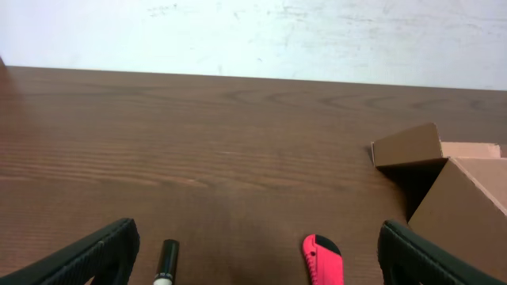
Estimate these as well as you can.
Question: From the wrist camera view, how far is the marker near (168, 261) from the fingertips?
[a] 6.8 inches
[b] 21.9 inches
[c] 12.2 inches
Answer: [a]

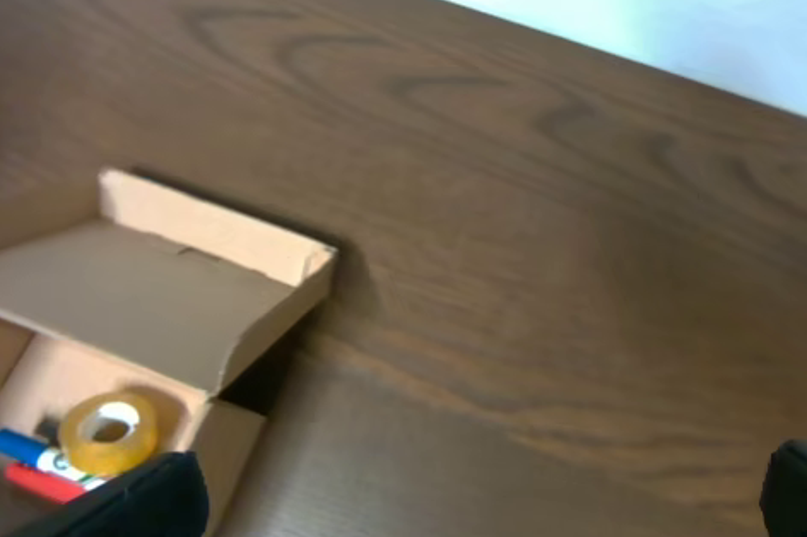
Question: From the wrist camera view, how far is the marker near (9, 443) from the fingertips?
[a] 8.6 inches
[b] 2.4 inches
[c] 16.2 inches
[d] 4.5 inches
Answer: [c]

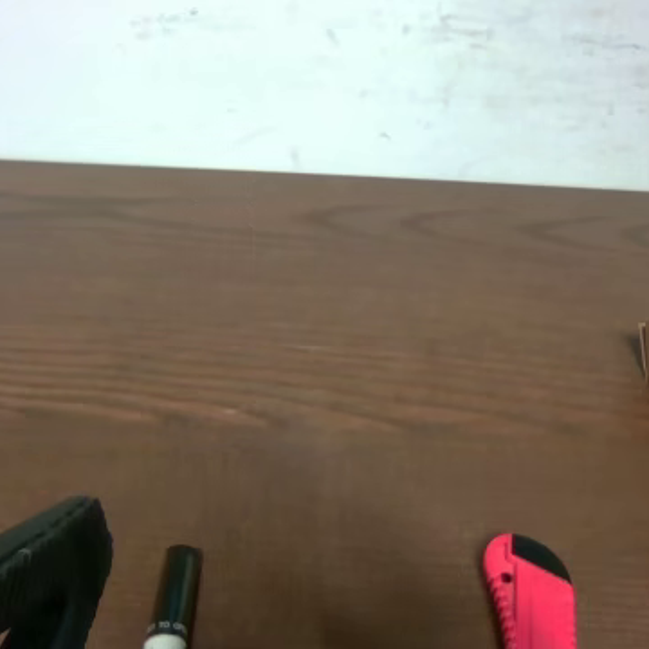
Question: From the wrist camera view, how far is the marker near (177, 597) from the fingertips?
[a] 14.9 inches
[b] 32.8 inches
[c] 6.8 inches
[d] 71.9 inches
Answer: [c]

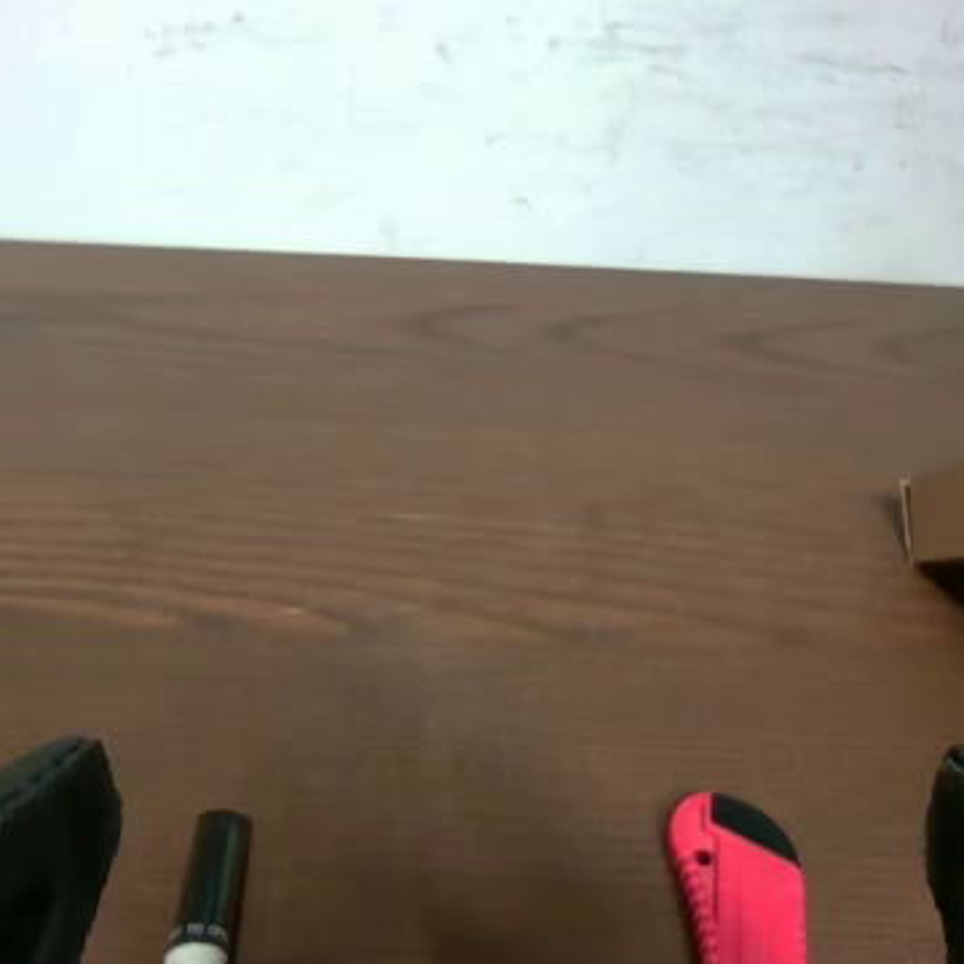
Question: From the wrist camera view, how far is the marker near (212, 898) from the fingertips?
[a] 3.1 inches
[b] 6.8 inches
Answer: [b]

